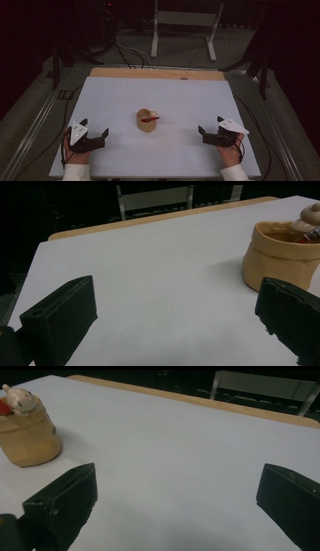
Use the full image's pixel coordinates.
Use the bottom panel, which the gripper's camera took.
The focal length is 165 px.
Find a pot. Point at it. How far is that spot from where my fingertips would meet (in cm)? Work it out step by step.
Where the fingertips would meet: at (173, 470), depth ~ 11.2 cm
Pot: at (29, 436), depth ~ 21.2 cm
Forward = object depth - fingertip depth = 21.2 - 11.2 = 10.0 cm
Right of the fingertips ~ -17.9 cm
Down from the fingertips ~ -3.8 cm
Total distance = sqrt(forward**2 + right**2 + down**2) = sqrt(10.0**2 + (-17.9)**2 + (-3.8)**2) = 20.9 cm
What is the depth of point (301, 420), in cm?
38.7
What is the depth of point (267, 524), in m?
0.181
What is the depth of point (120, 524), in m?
0.178
